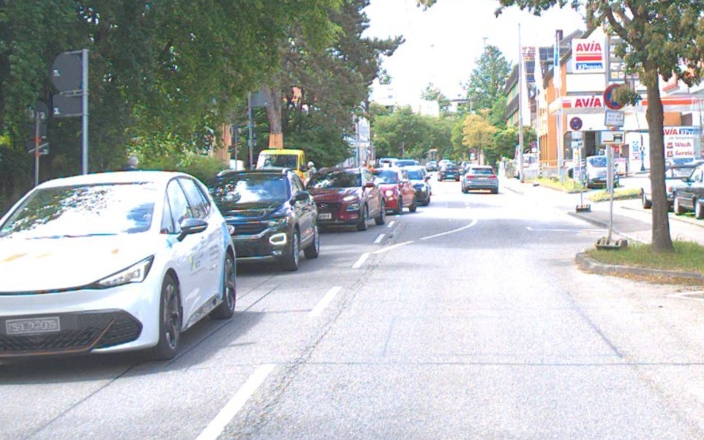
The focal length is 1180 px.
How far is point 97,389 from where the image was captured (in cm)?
857

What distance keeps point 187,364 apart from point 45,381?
1.07 m

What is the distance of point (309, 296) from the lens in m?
14.2

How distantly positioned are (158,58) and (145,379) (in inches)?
845

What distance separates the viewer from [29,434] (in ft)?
23.5

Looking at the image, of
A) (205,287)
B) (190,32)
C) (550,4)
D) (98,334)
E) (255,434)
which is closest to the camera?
(255,434)

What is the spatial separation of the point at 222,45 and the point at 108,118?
6.16m

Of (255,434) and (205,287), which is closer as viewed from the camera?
(255,434)

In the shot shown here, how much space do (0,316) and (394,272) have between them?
27.8 ft

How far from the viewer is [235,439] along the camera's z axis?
21.7ft

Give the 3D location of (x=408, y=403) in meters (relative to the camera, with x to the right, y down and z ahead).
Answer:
(0.36, 1.10, 7.51)

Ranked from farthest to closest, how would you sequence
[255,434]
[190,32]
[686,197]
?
[190,32] → [686,197] → [255,434]

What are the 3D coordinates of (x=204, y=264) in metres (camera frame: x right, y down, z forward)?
(-1.37, 0.40, 11.30)

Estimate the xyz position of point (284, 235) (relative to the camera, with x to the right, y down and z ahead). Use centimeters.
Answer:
(-101, 22, 1814)

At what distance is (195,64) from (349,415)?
27.6 m

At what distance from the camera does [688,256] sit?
16.9m

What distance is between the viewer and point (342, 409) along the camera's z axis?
7373 millimetres

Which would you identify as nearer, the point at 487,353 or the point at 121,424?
the point at 121,424

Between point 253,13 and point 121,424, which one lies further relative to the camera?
point 253,13

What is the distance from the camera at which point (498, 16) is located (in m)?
20.9

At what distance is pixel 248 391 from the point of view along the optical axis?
814 cm

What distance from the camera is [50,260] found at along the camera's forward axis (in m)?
9.63

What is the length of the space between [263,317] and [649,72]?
293 inches
